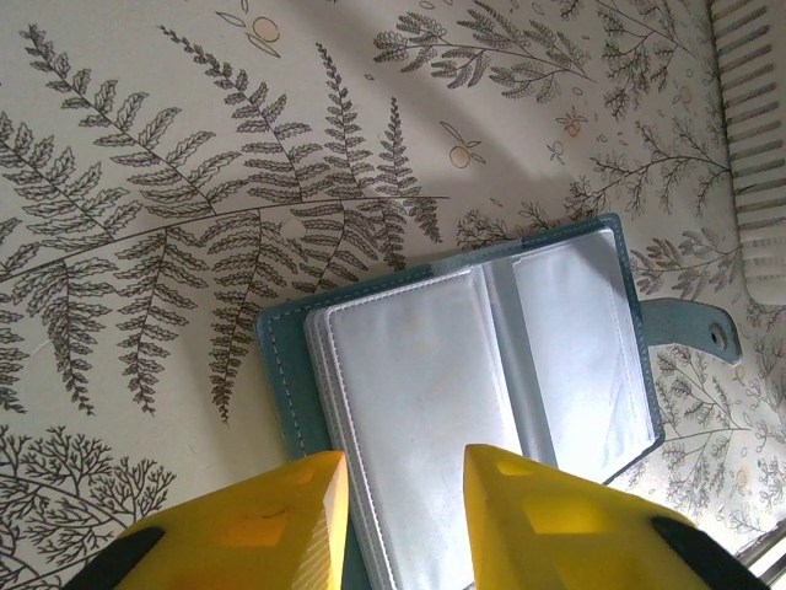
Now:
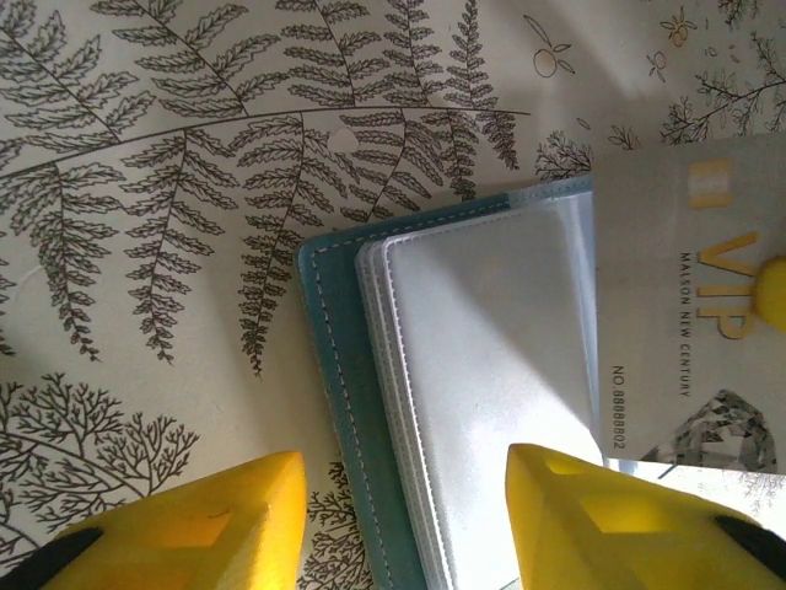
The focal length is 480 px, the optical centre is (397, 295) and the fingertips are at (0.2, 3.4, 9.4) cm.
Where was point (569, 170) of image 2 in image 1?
[485, 240]
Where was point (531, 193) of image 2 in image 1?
[451, 262]
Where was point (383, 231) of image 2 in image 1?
[327, 300]
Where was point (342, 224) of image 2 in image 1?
[293, 295]
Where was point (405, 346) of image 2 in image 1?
[348, 393]
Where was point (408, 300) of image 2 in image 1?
[349, 356]
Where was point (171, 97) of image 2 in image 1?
[155, 204]
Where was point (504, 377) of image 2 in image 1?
[434, 416]
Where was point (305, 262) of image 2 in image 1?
[262, 328]
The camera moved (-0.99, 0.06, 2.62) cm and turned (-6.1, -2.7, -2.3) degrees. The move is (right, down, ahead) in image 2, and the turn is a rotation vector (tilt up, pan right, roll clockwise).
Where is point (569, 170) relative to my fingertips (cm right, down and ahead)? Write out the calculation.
Match in image 1: (485, 240)
Lens distortion: small
Corrected for the turn = (485, 240) rotated by (6.1, 2.7, 2.3) degrees = (514, 191)
Parallax in x = 514 - 569 = -55 px
Pixels from centre = 514 - 397 = 117 px
Depth = (focal length · move right - pixels from centre · move ahead) / parallax = (480 · (-0.99) - 117 · 2.62) / (-55) = (-475.2 - 306.54) / (-55) = -781.74 / (-55) = 14.2 cm
Right of the camera = (x - centre x) · depth / focal length = (569 - 397) · 14.2 / 480 = 5.1 cm
Down from the camera = (y - centre y) · depth / focal length = (170 - 295) · 14.2 / 480 = -3.7 cm
From the fingertips = (right, down, depth) - fingertips = (5.1, -3.7, 14.2) - (0.2, 3.4, 9.4) = (4.9, -7.1, 4.8) cm
Between the fingers? no
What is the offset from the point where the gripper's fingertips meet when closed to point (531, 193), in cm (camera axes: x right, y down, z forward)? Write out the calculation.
Match in image 1: (451, 262)
Lens distortion: small
Corrected for the turn = (451, 262) rotated by (6.1, 2.7, 2.3) degrees = (477, 212)
Parallax in x = 477 - 531 = -54 px
Pixels from centre = 477 - 397 = 80 px
Depth = (focal length · move right - pixels from centre · move ahead) / parallax = (480 · (-0.99) - 80 · 2.62) / (-54) = (-475.2 - 209.6) / (-54) = -684.8 / (-54) = 12.7 cm
Right of the camera = (x - centre x) · depth / focal length = (531 - 397) · 12.7 / 480 = 3.5 cm
Down from the camera = (y - centre y) · depth / focal length = (193 - 295) · 12.7 / 480 = -2.7 cm
From the fingertips = (right, down, depth) - fingertips = (3.5, -2.7, 12.7) - (0.2, 3.4, 9.4) = (3.3, -6.1, 3.3) cm
Between the fingers? no
